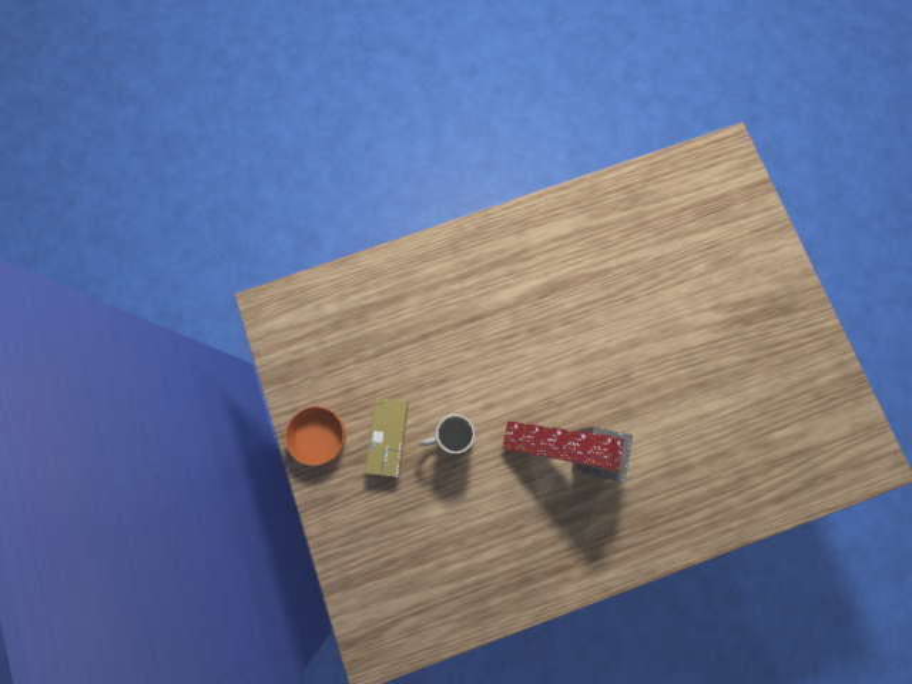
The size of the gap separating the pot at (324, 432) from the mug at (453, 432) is 146 millimetres.
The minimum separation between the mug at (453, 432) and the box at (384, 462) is 36 millimetres.
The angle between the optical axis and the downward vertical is 10 deg.
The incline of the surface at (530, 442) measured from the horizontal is 50 deg.
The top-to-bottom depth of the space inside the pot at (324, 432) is 44 millimetres.
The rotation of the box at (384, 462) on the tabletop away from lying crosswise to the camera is 84 deg.
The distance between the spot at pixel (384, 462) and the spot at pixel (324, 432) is 143 millimetres.
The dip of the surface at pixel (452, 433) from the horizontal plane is 0 deg.
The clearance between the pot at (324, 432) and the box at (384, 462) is 49 millimetres.
